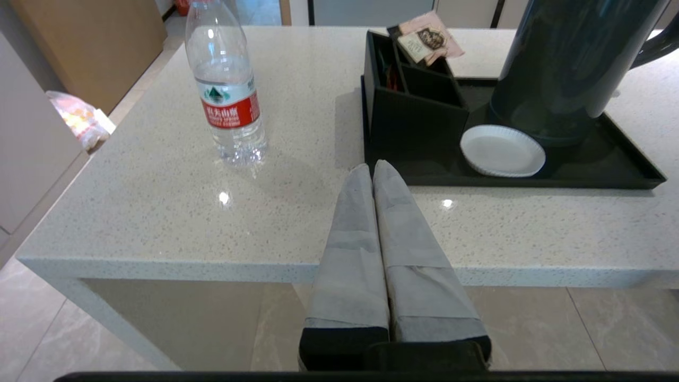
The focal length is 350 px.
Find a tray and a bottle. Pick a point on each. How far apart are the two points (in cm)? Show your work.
Tray: pixel (530, 180), depth ≈ 41.2 cm
Bottle: pixel (227, 90), depth ≈ 36.2 cm
Offset across the image ≈ 35.6 cm
Depth offset = 41.2 - 36.2 = 5.0 cm
Distance = √(offset across the image² + depth offset²) = √(35.6² + 5.0²) = 35.9 cm
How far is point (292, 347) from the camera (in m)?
1.164
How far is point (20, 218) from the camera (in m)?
1.452
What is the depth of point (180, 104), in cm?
54.7
